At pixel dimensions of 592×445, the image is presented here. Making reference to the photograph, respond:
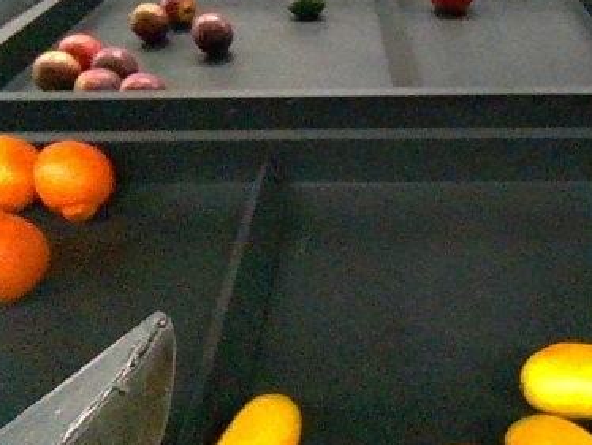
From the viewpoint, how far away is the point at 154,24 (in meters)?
1.336

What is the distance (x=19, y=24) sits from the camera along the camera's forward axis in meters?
1.323

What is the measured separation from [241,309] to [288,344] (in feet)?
0.196

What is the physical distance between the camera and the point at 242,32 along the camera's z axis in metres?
1.357

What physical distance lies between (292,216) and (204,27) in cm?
59.9

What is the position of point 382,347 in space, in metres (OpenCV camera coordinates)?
(0.087, 0.125, 0.631)

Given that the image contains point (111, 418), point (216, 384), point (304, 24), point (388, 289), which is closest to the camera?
point (111, 418)

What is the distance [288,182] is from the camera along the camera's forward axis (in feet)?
2.870

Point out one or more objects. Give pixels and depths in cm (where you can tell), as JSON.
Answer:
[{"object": "divider", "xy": [246, 271], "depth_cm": 68.0}, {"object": "dark tray", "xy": [507, 271]}, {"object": "avocado", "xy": [309, 5], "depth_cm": 138.5}]

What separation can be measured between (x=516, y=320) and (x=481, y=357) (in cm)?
6.5

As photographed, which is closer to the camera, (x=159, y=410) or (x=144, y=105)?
(x=159, y=410)

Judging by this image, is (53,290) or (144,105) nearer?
(53,290)

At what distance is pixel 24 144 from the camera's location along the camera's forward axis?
0.884 m

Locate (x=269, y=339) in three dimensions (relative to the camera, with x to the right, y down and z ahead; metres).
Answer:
(-0.025, 0.119, 0.658)

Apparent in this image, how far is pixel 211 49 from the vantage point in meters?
1.256

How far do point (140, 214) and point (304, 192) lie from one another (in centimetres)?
21.3

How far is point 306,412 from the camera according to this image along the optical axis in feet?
1.896

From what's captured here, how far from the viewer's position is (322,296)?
70.0 cm
